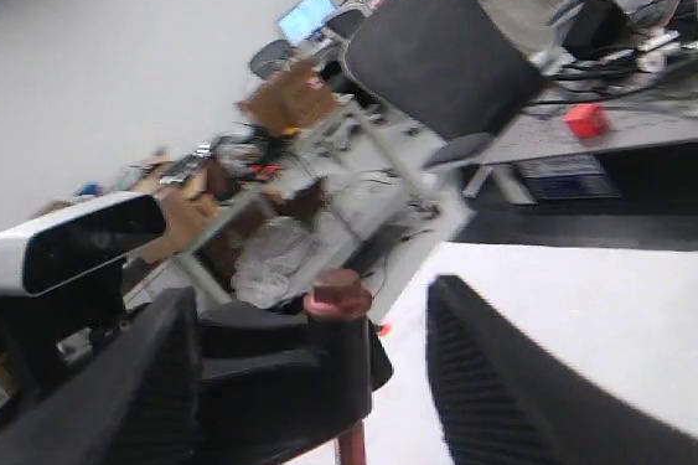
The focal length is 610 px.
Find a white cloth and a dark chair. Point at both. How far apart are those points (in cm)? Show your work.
White cloth: pixel (599, 305), depth ≈ 56.2 cm
Dark chair: pixel (439, 61), depth ≈ 147.5 cm
Gap across the image ≈ 36.7 cm
Depth gap = 147.5 - 56.2 = 91.3 cm
Distance = √(gap across the image² + depth gap²) = √(36.7² + 91.3²) = 98.4 cm
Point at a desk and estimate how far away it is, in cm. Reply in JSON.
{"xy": [616, 138], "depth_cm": 66.4}
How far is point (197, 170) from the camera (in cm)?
223.8
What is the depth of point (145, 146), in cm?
315.7
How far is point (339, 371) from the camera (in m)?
0.195
